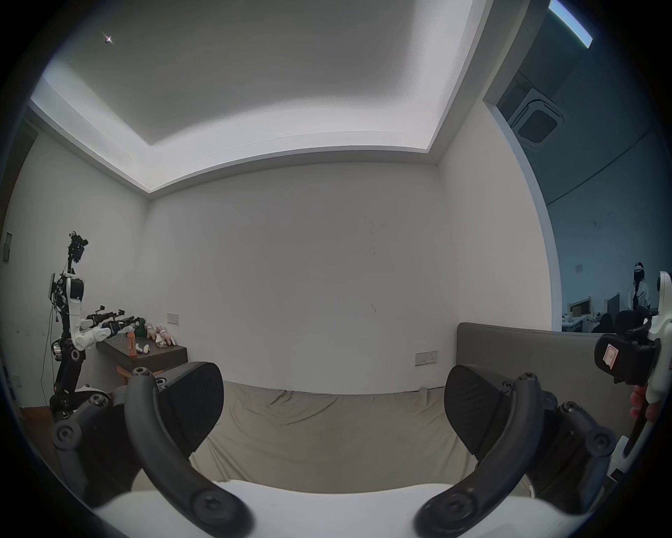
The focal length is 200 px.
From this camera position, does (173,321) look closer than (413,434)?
No

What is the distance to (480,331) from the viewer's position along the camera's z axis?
97.0 centimetres

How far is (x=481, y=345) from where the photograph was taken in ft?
3.089

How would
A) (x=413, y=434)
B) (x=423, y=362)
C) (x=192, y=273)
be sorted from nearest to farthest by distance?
(x=413, y=434)
(x=423, y=362)
(x=192, y=273)

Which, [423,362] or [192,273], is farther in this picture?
[192,273]

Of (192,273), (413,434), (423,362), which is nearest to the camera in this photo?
(413,434)

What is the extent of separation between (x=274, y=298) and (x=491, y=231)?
1.534m

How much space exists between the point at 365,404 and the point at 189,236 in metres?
2.077

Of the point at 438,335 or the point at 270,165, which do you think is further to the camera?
the point at 270,165

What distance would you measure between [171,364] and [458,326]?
91.25 inches

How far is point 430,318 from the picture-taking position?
1.331 meters

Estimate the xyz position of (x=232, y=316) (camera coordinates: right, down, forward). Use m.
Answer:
(-0.823, 0.372, 1.423)

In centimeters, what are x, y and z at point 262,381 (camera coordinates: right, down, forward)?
(-57.4, 86.6, 132.4)

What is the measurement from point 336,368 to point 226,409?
0.807 meters

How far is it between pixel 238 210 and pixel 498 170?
1949 millimetres

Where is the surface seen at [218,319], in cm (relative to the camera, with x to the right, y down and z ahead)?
(-96.9, 41.3, 142.5)

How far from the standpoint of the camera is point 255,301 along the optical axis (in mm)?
1431

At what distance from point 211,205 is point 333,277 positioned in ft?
4.532

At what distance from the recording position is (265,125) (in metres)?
1.363

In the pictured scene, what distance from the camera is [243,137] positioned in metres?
1.437

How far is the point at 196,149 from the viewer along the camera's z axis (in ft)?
4.837

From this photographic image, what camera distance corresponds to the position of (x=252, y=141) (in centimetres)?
149.2

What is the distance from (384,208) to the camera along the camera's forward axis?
1.495m
